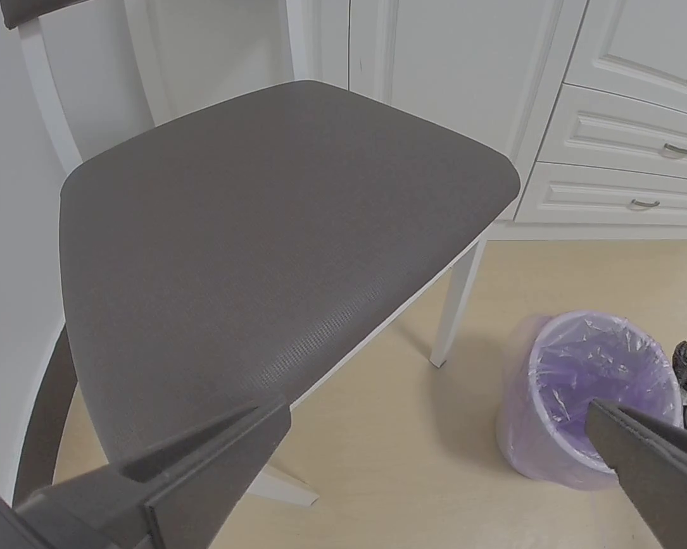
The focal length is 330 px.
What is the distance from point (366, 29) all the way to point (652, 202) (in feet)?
2.840

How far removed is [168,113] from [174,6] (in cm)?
20.4

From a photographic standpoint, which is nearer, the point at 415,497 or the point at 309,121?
the point at 309,121

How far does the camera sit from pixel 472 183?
25.6 centimetres

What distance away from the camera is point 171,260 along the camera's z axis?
219 mm

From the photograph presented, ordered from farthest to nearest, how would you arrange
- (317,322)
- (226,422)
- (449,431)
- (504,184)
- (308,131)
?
1. (449,431)
2. (308,131)
3. (504,184)
4. (317,322)
5. (226,422)

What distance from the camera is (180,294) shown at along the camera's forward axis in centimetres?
20.0

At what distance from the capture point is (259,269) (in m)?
0.208

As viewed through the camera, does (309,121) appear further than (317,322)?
Yes

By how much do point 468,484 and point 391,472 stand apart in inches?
5.04

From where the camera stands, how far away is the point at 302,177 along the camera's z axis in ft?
0.883

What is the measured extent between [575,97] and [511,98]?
0.456 ft

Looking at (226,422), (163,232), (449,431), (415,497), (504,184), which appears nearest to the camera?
(226,422)

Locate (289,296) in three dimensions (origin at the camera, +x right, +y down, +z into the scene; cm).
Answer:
(-3.1, 1.3, 19.4)

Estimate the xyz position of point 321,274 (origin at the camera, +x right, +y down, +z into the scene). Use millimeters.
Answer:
(-13, 0, 202)

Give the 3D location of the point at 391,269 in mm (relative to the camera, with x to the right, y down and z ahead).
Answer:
(30, -3, 204)

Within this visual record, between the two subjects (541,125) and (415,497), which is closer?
(415,497)

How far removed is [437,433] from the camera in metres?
0.527

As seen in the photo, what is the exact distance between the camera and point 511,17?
0.387m

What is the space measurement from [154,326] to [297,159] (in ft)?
0.590

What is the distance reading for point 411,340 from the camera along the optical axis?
2.130ft

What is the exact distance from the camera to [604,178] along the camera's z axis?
0.597 meters

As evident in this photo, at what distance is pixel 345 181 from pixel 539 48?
47.9 cm
